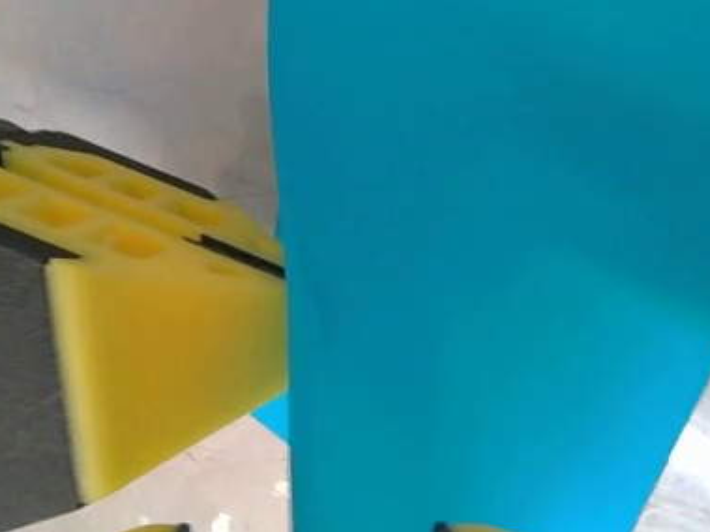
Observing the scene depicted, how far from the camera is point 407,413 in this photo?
0.542 feet

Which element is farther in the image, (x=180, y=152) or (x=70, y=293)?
(x=180, y=152)

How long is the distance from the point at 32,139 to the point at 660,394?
121 millimetres

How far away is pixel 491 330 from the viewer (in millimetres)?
146

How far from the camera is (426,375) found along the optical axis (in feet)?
0.522

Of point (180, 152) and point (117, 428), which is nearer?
point (117, 428)

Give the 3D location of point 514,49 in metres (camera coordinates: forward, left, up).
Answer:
(0.130, -0.027, 0.037)

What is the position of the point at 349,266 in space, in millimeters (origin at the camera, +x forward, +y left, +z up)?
(166, 1, 0)

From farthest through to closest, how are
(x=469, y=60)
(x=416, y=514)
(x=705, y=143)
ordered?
1. (x=416, y=514)
2. (x=469, y=60)
3. (x=705, y=143)

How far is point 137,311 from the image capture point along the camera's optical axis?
9.7cm

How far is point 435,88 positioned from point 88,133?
0.128m

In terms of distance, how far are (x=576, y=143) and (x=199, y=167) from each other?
4.04 inches

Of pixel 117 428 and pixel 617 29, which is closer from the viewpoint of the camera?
pixel 117 428

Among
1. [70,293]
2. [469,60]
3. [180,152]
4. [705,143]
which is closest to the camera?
[70,293]

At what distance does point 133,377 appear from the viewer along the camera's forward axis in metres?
0.099

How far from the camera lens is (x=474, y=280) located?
5.74 inches

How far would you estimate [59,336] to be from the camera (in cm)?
9.3

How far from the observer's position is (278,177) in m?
0.175

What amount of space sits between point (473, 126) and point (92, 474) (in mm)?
89

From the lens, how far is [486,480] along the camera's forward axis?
15.5 centimetres

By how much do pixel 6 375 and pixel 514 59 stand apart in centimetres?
9.7

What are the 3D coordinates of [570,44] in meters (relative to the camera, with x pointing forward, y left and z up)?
(0.124, -0.035, 0.036)

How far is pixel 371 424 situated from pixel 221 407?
69mm
